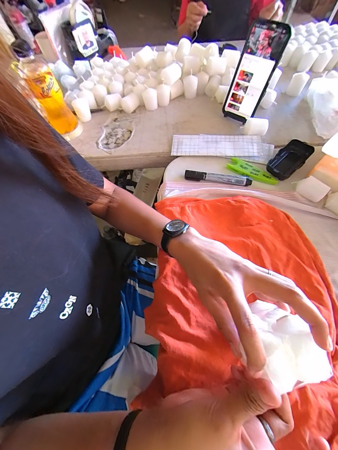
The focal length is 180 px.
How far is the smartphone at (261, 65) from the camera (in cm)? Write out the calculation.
Edges: (276, 21), (232, 119)
Real size parallel to the image plane ≈ 23.4 cm
Size in pixels = √((276 − 232)² + (119 − 21)²) = 107 px
Depth = focal length × real size / size in pixels = 180 × 23.4 / 107 = 39.4 cm
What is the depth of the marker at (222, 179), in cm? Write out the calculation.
Edges: (184, 174), (252, 182)
Real size parallel to the image plane ≈ 14.1 cm
Size in pixels = √((252 − 184)² + (182 − 174)²) = 68 px
Depth = focal length × real size / size in pixels = 180 × 14.1 / 68 = 37.3 cm
